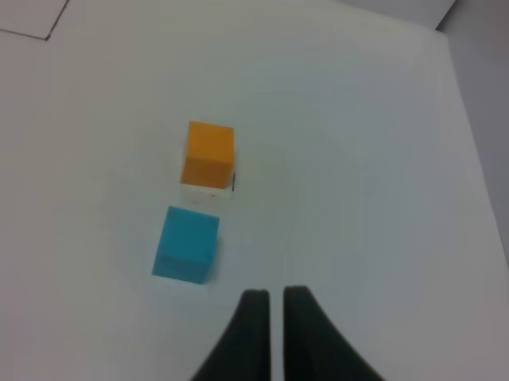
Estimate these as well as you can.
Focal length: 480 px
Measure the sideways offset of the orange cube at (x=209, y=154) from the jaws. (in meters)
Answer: 0.033 m left
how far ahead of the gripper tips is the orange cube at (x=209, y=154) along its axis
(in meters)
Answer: 0.289 m
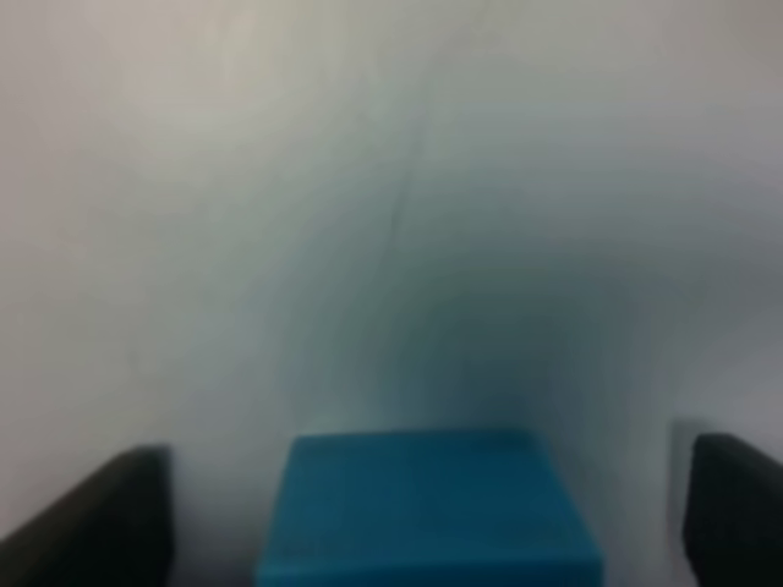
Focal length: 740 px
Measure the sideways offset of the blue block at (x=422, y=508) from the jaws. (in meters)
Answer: 0.001 m right
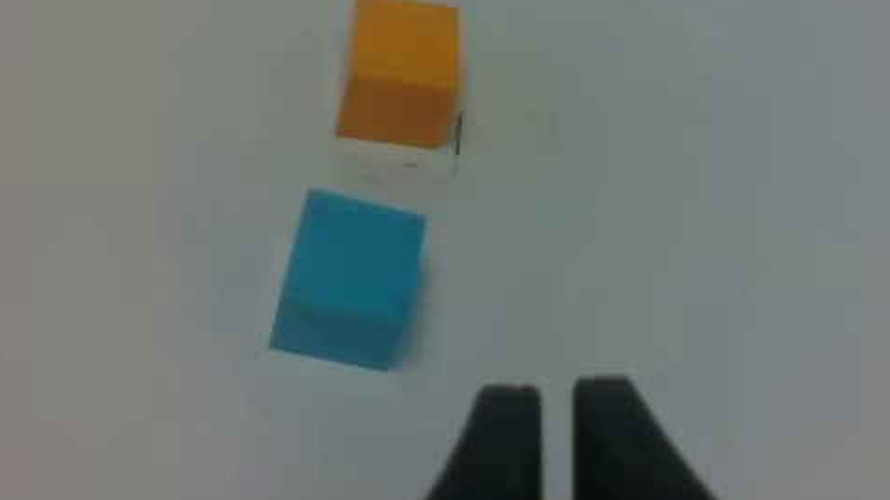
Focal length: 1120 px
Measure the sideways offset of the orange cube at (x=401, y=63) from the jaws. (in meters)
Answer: 0.033 m left
